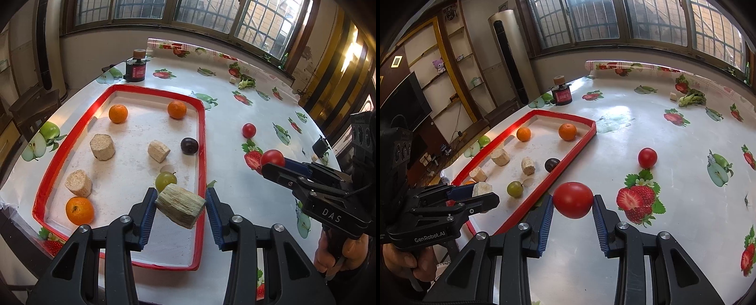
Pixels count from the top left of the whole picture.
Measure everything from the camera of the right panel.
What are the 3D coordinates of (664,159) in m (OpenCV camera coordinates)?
(0.164, -0.004, 0.218)

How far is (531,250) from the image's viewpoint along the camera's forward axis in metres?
0.064

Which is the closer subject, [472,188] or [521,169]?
[472,188]

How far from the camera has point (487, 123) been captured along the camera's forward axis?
1571 millimetres

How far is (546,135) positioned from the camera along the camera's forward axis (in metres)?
0.327

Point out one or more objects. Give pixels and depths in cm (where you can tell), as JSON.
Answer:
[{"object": "green vegetable", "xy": [691, 99]}, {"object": "red tomato", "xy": [573, 200], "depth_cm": 10.6}, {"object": "small white cube", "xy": [673, 96], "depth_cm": 34.1}]

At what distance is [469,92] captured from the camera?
4.624 feet

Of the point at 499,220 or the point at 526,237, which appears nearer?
the point at 526,237

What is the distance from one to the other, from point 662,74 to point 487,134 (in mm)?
661

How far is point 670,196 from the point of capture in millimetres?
173

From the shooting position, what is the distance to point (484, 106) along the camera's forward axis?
1.725 metres

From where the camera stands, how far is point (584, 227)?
6.92 inches

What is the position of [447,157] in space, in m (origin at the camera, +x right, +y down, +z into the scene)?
(-1.521, -0.059, 1.282)

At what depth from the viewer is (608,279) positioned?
122mm

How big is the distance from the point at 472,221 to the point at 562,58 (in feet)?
6.036

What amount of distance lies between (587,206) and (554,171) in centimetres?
11.5

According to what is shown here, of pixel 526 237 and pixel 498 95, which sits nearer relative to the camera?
pixel 526 237

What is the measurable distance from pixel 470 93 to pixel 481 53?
618mm
